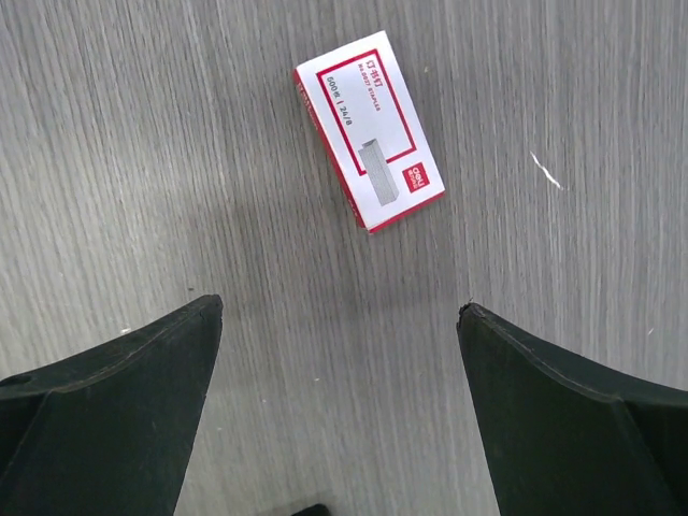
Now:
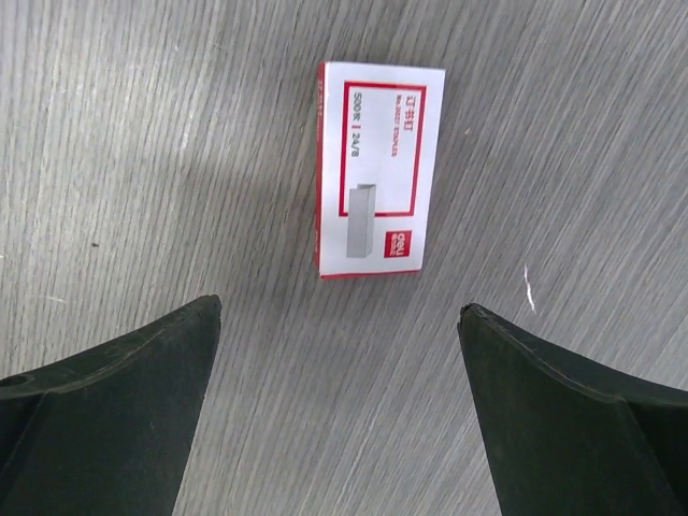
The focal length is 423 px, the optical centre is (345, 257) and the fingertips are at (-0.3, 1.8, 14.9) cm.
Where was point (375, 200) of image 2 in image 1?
[382, 151]
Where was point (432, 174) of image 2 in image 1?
[415, 112]
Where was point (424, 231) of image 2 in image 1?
[431, 158]
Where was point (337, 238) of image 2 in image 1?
[366, 194]
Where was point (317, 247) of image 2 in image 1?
[356, 211]
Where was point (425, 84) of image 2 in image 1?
[374, 47]
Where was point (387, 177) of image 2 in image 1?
[382, 129]
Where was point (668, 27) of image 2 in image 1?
out of view
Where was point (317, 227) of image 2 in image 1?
[348, 193]
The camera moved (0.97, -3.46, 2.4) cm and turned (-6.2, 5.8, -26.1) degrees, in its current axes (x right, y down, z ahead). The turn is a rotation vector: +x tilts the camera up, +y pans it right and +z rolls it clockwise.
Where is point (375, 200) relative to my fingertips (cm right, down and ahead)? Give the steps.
In image 1: (382, 151)
Lens distortion: small
Without the rotation = (382, 151) rotated by (6.2, -5.8, 26.1) degrees = (395, 122)
Disparity in y = 122 - 200 = -78 px
Pixels from centre = 122 - 257 = -135 px
Depth = (focal length × move down - pixels from centre × move ahead) / disparity = (423 × (-3.46) - (-135) × 2.4) / (-78) = (-1463.58 - (-324)) / (-78) = -1139.58 / (-78) = 14.6 cm
Right of the camera = (x - centre x) × depth / focal length = (375 - 345) × 14.6 / 423 = 1.0 cm
Down from the camera = (y - centre y) × depth / focal length = (200 - 257) × 14.6 / 423 = -2.0 cm
Offset = (right, down, depth) - fingertips = (1.0, -2.0, 14.6) - (-0.3, 1.8, 14.9) = (1.3, -3.8, -0.3) cm
If I closed now, would that point be between the fingertips? no
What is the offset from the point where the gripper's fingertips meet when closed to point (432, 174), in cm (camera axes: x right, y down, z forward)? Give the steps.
In image 1: (415, 112)
Lens distortion: small
Without the rotation = (415, 112) rotated by (6.2, -5.8, 26.1) degrees = (443, 101)
Disparity in y = 101 - 174 = -73 px
Pixels from centre = 101 - 257 = -156 px
Depth = (focal length × move down - pixels from centre × move ahead) / disparity = (423 × (-3.46) - (-156) × 2.4) / (-73) = (-1463.58 - (-374.4)) / (-73) = -1089.18 / (-73) = 14.9 cm
Right of the camera = (x - centre x) × depth / focal length = (432 - 345) × 14.9 / 423 = 3.1 cm
Down from the camera = (y - centre y) × depth / focal length = (174 - 257) × 14.9 / 423 = -2.9 cm
Offset = (right, down, depth) - fingertips = (3.1, -2.9, 14.9) - (-0.3, 1.8, 14.9) = (3.4, -4.7, 0.0) cm
If I closed now, would that point be between the fingertips? no
